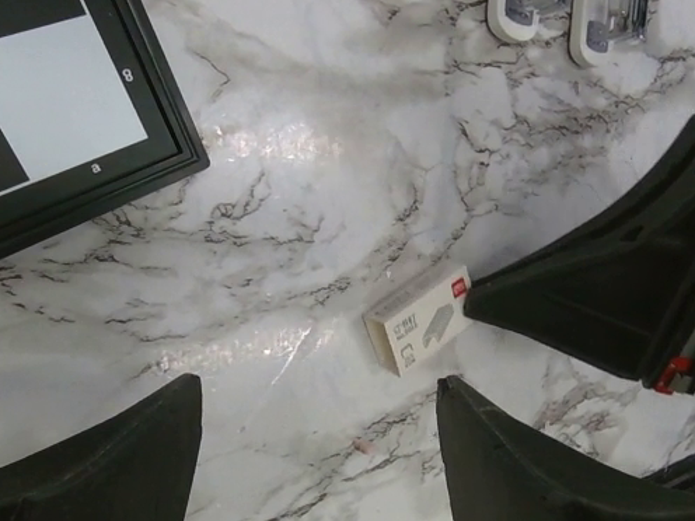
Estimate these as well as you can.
Fingertips to the chessboard seen at (32, 111), what's the distance? Give it in cm. Format: JSON
Answer: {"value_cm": 11.0}
